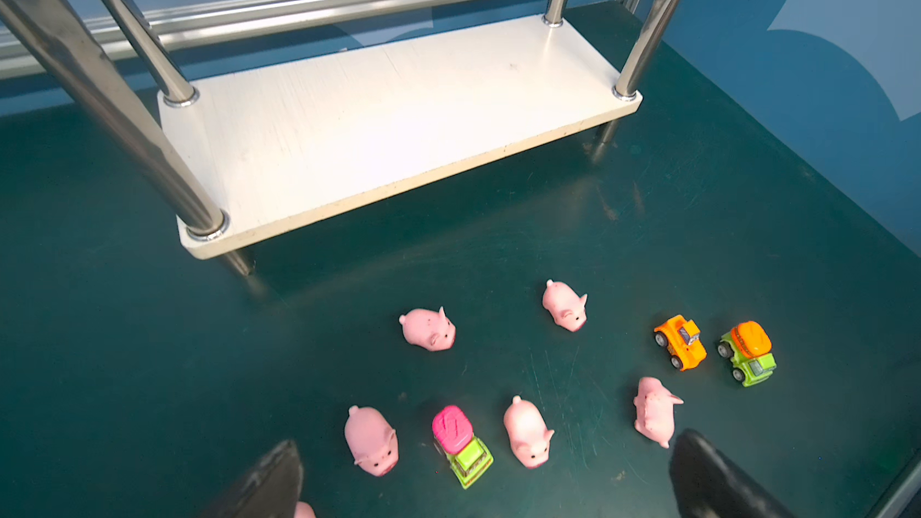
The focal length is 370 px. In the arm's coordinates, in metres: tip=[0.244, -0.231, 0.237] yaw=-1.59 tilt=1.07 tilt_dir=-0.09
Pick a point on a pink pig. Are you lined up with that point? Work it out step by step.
Pink pig: pixel (653, 401)
Spot straight below the gripper: (438, 494)
Gap right in the picture ≈ 0.175 m
Gap up in the picture ≈ 0.058 m
Picture right, in the arm's axes = (cos(yaw), sin(yaw)) = (cos(-1.59), sin(-1.59)) = (-0.019, -1.000)
Picture up, in the arm's axes = (-sin(yaw), cos(yaw)) = (1.000, -0.019)
Move = gap right × picture right + gap up × picture up = 0.175 × (-0.019, -1.000) + 0.058 × (1.000, -0.019) = (0.055, -0.176) m
New position = tip + move = (0.244, -0.231) + (0.055, -0.176) = (0.299, -0.407) m
Length of the move = √(0.055² + (-0.176)²) = 0.184 m
Lined up (within 0.02 m)? 0.184 ≥ 0.02, so no
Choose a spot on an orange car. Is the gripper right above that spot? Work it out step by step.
Orange car: pixel (679, 333)
Spot straight below the gripper: (438, 494)
Gap right in the picture ≈ 0.217 m
Gap up in the picture ≈ 0.116 m
Picture right, in the arm's axes = (cos(yaw), sin(yaw)) = (cos(-1.59), sin(-1.59)) = (-0.019, -1.000)
Picture up, in the arm's axes = (-sin(yaw), cos(yaw)) = (1.000, -0.019)
Move = gap right × picture right + gap up × picture up = 0.217 × (-0.019, -1.000) + 0.116 × (1.000, -0.019) = (0.112, -0.219) m
New position = tip + move = (0.244, -0.231) + (0.112, -0.219) = (0.356, -0.450) m
Length of the move = √(0.112² + (-0.219)²) = 0.246 m
Lined up (within 0.02 m)? 0.246 ≥ 0.02, so no
